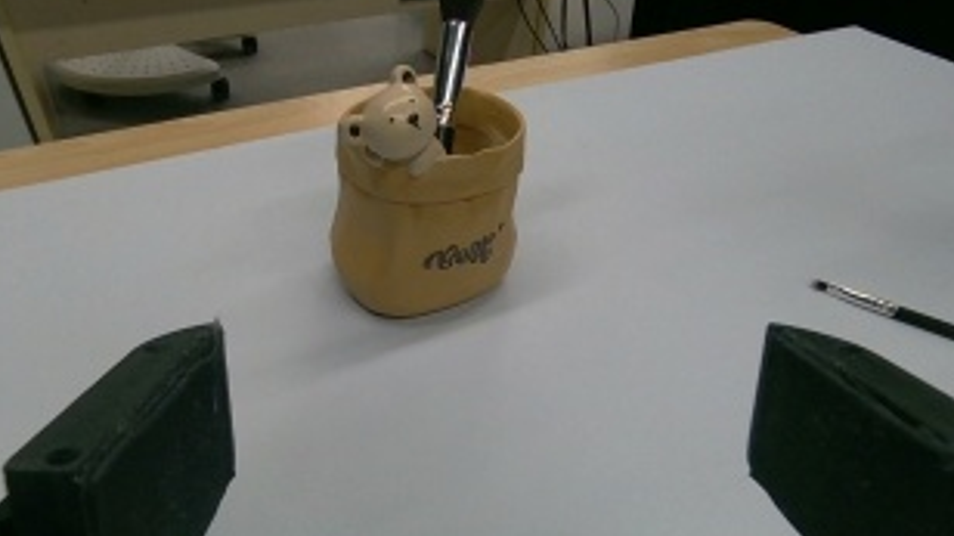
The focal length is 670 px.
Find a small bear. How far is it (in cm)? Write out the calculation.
Position in the image: (391, 128)
Opposite edges: (372, 100), (432, 159)
Apparent span = sqrt((432 - 372)**2 + (159 - 100)**2) = 84 px
True span ~ 3.1 cm
Depth = focal length * true span / apparent span = 670 * 3.1 / 84 = 24.7 cm
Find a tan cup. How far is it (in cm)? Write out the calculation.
Position in the image: (422, 233)
Opposite edges: (338, 195), (511, 209)
Apparent span = sqrt((511 - 338)**2 + (209 - 195)**2) = 174 px
True span ~ 7.4 cm
Depth = focal length * true span / apparent span = 670 * 7.4 / 174 = 28.5 cm
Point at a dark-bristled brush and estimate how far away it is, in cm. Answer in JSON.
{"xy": [456, 4], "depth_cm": 29.1}
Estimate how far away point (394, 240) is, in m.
0.276
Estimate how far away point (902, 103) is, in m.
0.495
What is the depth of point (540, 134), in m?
0.443
